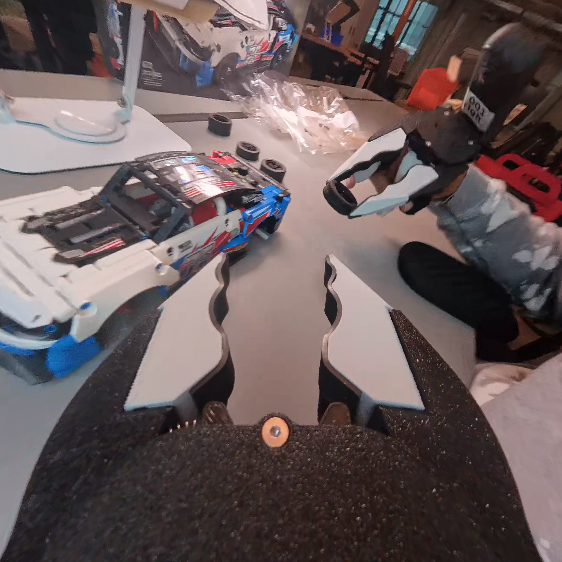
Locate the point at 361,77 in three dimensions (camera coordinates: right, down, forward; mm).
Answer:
(1415, -3573, 4138)

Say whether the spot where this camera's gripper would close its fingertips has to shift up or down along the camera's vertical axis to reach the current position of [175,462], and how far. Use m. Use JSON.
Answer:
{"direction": "down", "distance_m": 0.051}

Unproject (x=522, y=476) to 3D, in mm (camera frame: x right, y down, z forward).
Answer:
(163, 132, 159)

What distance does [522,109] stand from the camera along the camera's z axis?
3.86 metres

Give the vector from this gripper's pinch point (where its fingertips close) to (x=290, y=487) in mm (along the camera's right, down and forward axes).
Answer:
(2, 53, -109)

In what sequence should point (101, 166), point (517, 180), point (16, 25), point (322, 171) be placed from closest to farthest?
point (101, 166), point (322, 171), point (517, 180), point (16, 25)

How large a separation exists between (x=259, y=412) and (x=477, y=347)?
31.8 centimetres

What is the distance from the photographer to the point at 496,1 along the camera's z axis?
427.6 centimetres

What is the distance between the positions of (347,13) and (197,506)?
4037 millimetres

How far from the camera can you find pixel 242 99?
57.2 cm

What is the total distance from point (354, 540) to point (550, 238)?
18.32 inches

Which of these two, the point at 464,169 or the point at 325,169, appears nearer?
the point at 464,169

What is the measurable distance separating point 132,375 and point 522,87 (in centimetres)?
33.3

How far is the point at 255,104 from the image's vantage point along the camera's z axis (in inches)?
22.55

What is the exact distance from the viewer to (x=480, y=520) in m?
0.04

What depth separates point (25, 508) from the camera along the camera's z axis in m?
0.07

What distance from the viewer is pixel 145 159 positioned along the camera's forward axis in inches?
7.84

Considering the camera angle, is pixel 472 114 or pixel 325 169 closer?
pixel 472 114

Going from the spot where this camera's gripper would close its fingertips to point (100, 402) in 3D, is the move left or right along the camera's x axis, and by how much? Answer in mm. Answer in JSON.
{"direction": "left", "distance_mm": 47}

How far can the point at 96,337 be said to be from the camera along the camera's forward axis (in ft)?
0.55

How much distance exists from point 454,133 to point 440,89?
2684 millimetres

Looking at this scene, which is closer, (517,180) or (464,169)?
(464,169)

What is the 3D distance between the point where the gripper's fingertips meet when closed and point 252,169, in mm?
201

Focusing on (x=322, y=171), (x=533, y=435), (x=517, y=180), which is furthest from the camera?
(x=517, y=180)

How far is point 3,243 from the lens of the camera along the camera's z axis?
0.457 feet

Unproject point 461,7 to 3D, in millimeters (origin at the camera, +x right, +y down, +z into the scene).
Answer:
(3354, -5092, 4389)

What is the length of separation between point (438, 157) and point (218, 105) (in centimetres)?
51.0
